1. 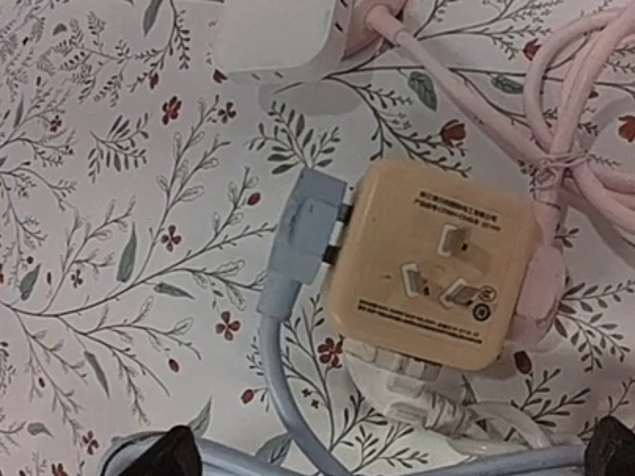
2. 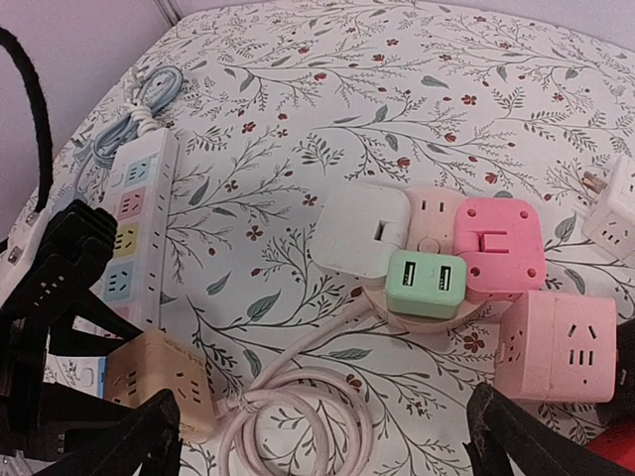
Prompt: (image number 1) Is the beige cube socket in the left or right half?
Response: Right

